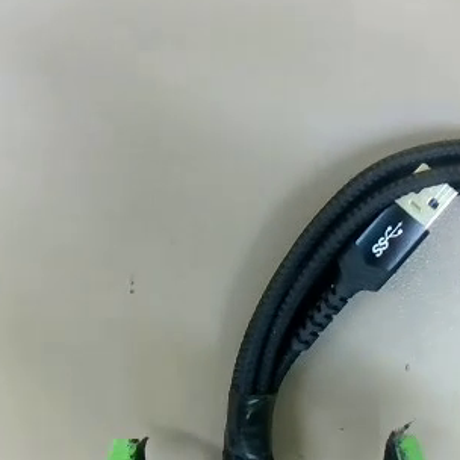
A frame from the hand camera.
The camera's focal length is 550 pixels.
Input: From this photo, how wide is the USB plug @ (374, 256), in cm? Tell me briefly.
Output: A grasp on the USB plug @ (374, 256) requires a jaw opening of about 1.2cm.
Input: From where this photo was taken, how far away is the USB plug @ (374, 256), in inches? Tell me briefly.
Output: The distance from the camera to the USB plug @ (374, 256) is 5.3in.
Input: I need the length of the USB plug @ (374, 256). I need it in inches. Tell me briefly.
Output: The longest visible dimension of the USB plug @ (374, 256) is 1.5in.
